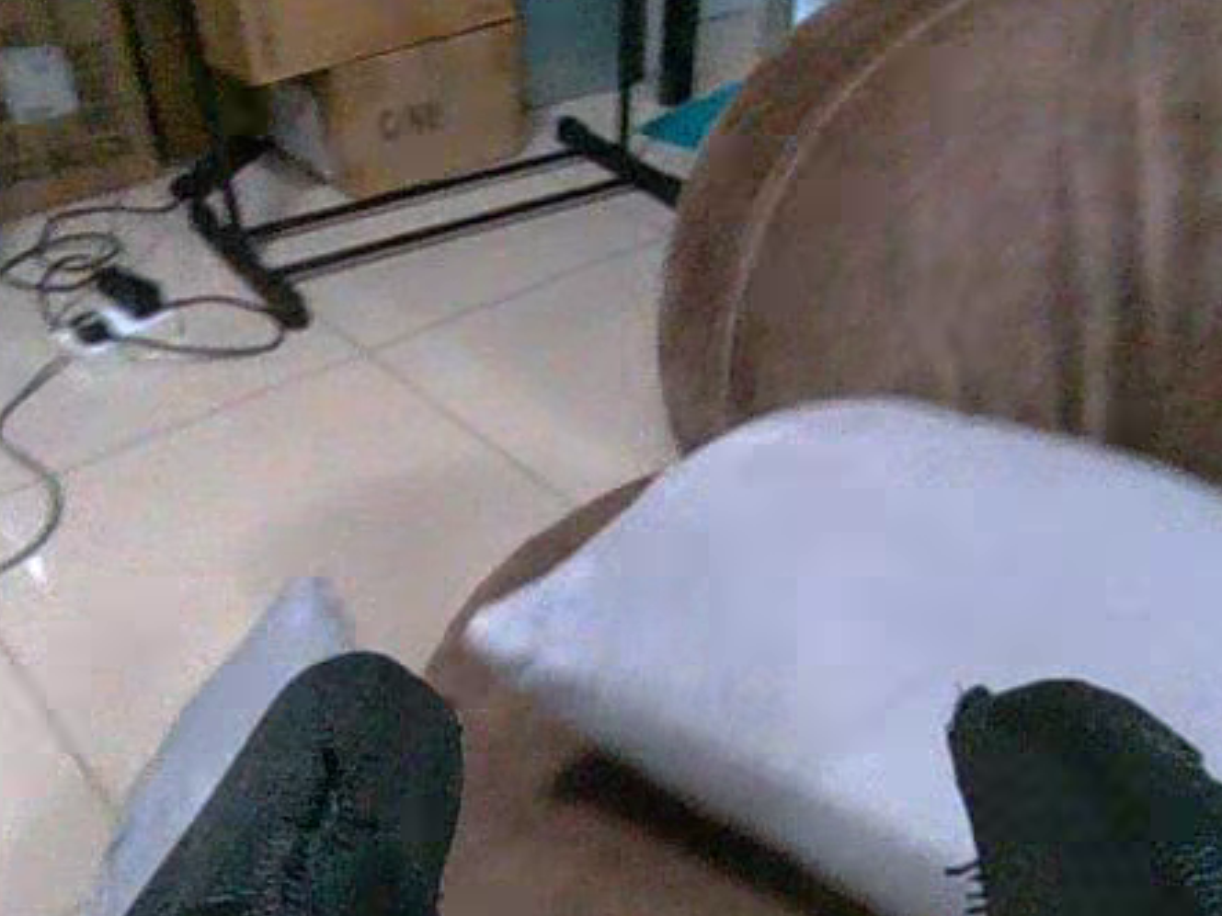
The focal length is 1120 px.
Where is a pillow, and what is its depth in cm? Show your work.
Pixel: (304, 627)
Edge pixels: (99, 879), (333, 596)
Size in pixels = sqrt((333 - 99)^2 + (879 - 596)^2) = 367 px
Physical size: about 17.8 cm
Distance from the camera = focal length * physical size / size in pixels = 1120 * 17.8 / 367 = 54.3 cm
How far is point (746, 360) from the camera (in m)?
0.572
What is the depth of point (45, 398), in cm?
137.0
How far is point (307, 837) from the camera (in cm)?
7.0
